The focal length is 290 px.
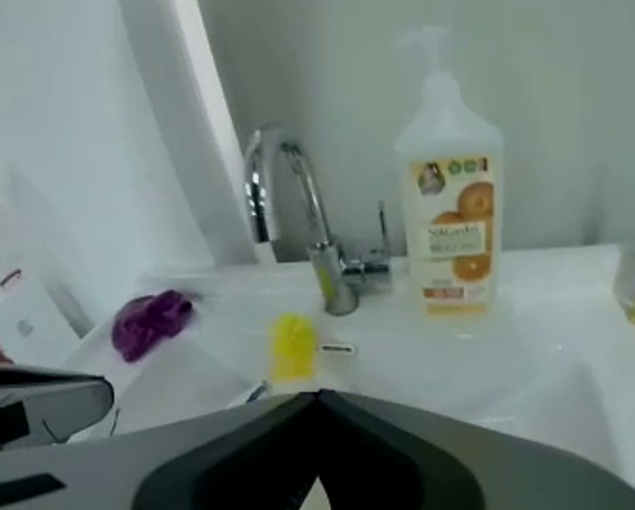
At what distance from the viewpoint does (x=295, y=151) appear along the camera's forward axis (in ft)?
0.88

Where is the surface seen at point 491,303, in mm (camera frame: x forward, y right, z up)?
(287, 193, -56)

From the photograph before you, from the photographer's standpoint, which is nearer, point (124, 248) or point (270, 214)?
point (270, 214)

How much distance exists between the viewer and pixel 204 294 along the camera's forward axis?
540mm

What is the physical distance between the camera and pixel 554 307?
0.30 m

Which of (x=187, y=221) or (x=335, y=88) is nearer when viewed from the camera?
(x=335, y=88)

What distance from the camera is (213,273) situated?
0.53m

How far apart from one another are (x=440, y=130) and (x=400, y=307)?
23.2cm

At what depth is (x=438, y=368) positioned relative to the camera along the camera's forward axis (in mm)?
321

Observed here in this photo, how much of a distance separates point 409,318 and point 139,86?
536 mm

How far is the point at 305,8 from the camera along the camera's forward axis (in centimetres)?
37.0

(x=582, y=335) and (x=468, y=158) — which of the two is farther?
(x=582, y=335)

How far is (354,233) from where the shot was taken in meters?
0.55

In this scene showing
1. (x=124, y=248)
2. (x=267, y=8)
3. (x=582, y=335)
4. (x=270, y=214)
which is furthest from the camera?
(x=124, y=248)

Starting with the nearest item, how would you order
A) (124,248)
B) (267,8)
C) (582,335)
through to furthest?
(582,335) < (267,8) < (124,248)

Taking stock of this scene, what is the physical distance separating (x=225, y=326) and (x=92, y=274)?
0.66 metres

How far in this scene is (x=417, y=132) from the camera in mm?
237

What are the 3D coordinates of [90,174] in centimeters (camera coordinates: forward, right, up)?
(53.6, -50.9, 17.6)

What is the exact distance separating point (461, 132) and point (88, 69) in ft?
2.04

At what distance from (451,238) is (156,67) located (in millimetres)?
510

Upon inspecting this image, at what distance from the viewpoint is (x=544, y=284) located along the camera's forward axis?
12.41 inches

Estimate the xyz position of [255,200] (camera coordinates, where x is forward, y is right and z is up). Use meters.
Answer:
(0.199, -0.044, 0.038)

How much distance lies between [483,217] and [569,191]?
0.29 m
